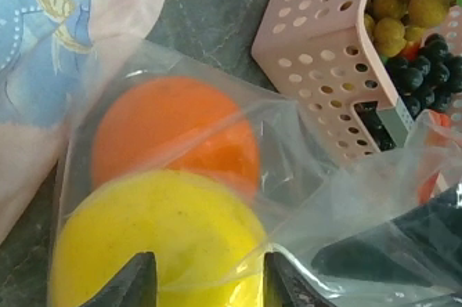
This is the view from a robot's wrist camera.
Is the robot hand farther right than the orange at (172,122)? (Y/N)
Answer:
Y.
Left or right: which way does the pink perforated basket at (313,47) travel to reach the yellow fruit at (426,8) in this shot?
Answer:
Right.
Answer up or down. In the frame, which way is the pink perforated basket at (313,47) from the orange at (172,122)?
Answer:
Up.
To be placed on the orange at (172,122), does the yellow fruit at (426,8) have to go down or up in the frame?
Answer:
Down.
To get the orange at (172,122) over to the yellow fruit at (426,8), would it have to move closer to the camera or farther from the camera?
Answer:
Farther.
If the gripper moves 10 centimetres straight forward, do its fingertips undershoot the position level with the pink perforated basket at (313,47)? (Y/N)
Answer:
Y.
